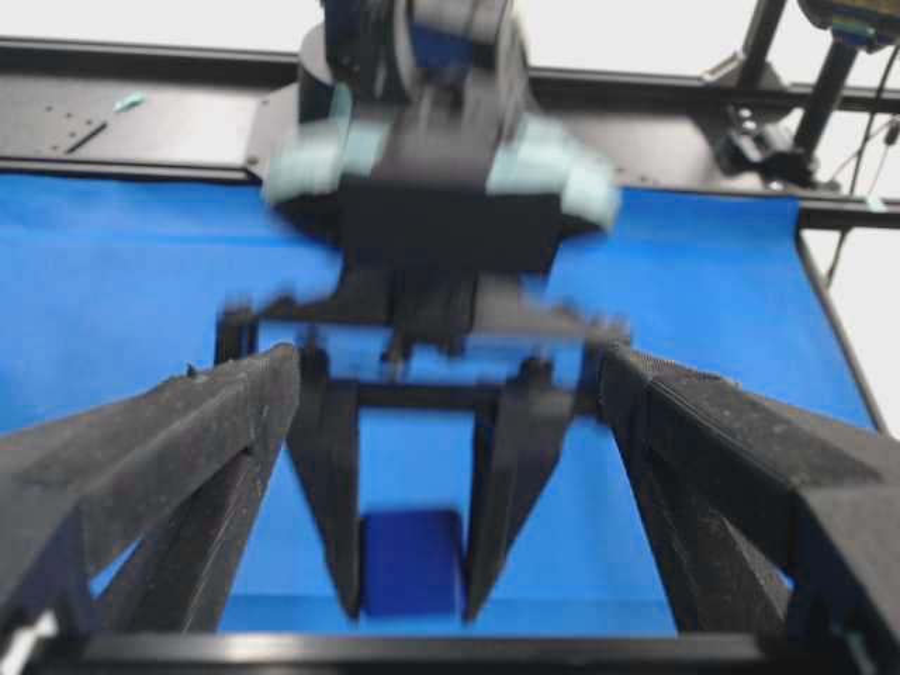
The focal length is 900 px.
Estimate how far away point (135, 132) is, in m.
0.699
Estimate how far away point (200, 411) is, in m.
0.120
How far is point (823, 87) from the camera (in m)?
0.700
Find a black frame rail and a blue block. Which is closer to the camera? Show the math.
Black frame rail: pixel (169, 61), depth ≈ 75.2 cm
Blue block: pixel (411, 563), depth ≈ 28.1 cm
Compare the depths: 28.1 < 75.2
Closer: blue block
